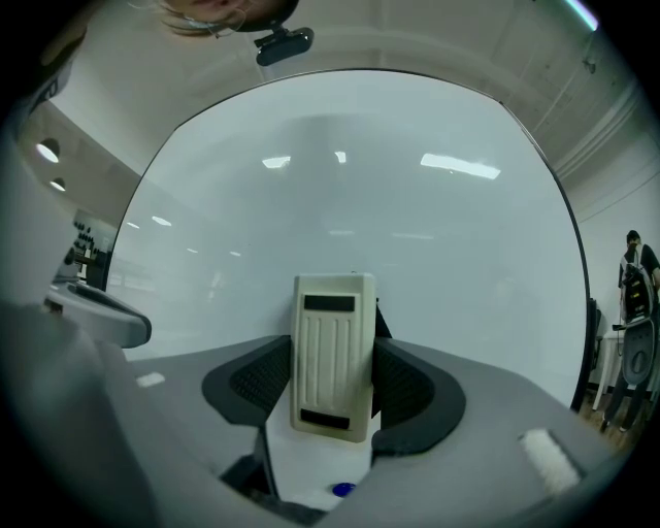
From where the picture was taken, pixel <413, 126> is about 193 millimetres away.
The segment joining pixel <360, 299> and pixel <413, 126> has a length of 293 millimetres.
The z-distance from the camera to pixel <360, 299> is 97 millimetres.
